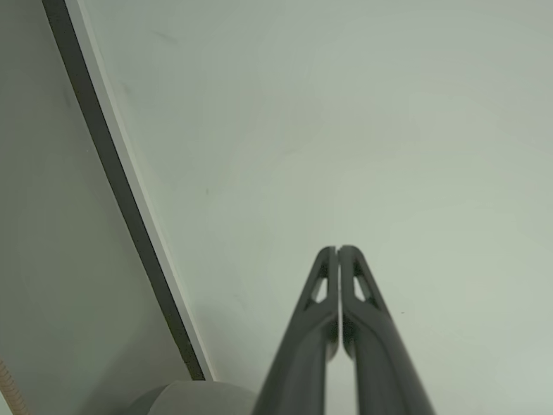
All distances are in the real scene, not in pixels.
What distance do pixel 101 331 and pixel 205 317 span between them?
24.5 centimetres

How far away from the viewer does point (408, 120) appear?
58.5 centimetres

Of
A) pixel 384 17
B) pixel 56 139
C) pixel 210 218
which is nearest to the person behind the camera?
pixel 384 17

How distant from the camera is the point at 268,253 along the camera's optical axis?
760 millimetres

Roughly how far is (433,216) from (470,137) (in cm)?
16.6

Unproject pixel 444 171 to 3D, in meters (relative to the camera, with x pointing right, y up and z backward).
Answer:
(0.316, 0.069, -0.610)

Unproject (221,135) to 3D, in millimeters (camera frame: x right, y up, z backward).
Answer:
(-98, 132, -665)

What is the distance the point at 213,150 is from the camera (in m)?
0.68

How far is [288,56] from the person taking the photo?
0.58 metres

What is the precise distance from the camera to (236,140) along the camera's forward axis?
26.09 inches

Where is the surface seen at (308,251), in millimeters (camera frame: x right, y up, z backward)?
(69, -95, -737)

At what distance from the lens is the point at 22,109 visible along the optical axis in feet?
1.90

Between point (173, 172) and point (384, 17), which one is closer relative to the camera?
point (384, 17)

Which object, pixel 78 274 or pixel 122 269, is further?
pixel 122 269

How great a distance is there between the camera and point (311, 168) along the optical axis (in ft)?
2.15

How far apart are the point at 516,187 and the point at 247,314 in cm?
66.0

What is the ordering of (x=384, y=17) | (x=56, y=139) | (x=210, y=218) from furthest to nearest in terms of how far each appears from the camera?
(x=210, y=218) → (x=56, y=139) → (x=384, y=17)

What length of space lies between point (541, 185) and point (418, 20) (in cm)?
37.9

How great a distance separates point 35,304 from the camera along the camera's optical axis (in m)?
0.57

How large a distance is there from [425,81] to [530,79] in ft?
0.58

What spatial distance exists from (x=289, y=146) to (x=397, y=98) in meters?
0.21

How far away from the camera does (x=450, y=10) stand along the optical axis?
1.659 ft

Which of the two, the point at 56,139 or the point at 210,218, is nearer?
the point at 56,139
